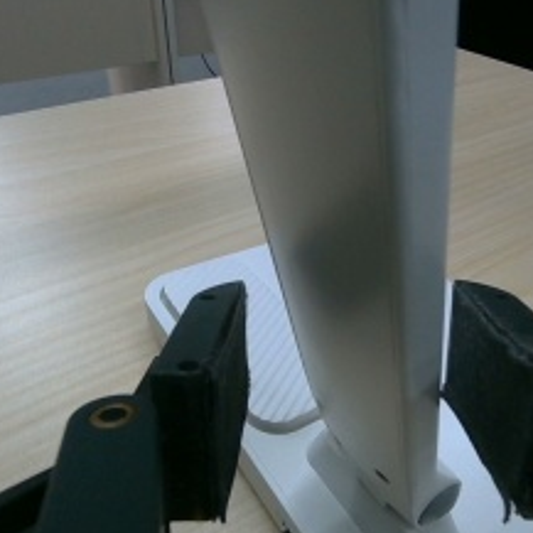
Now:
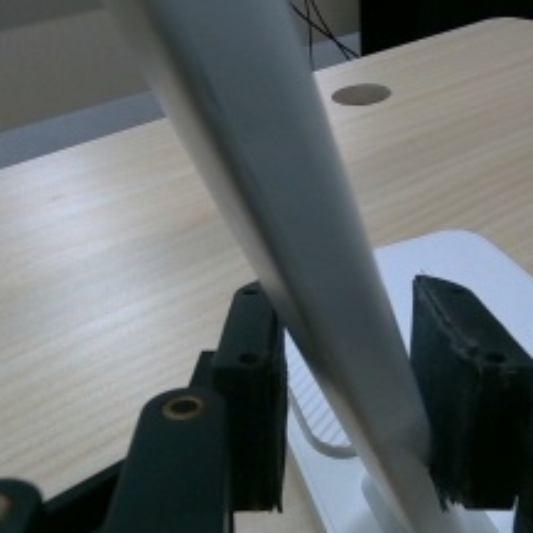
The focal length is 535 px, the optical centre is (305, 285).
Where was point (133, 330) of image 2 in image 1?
[54, 309]
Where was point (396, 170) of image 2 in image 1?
hidden
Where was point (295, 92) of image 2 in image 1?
moved
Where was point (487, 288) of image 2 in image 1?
hidden
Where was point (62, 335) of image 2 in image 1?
out of view
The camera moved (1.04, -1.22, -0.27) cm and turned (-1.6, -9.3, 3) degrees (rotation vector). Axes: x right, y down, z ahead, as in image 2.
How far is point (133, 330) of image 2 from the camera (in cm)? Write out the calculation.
Same point in image 1: (54, 309)
Lens distortion: small
With the camera's turn undone = (54, 309) rotated by (1.6, 9.3, -3) degrees = (155, 303)
Disparity in y = 303 − 330 = -27 px
Pixels from centre = 303 − 285 = 18 px
Depth = (focal length × move down − pixels from centre × move ahead) ÷ disparity = (535 × (-1.22) − 18 × (-0.27)) ÷ (-27) = (-652.7 − (-4.86)) ÷ (-27) = -647.84 ÷ (-27) = 24.0 cm
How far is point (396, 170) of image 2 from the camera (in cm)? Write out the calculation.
Same point in image 1: hidden, so can't triangulate
Depth by eye ≈ 33.7 cm
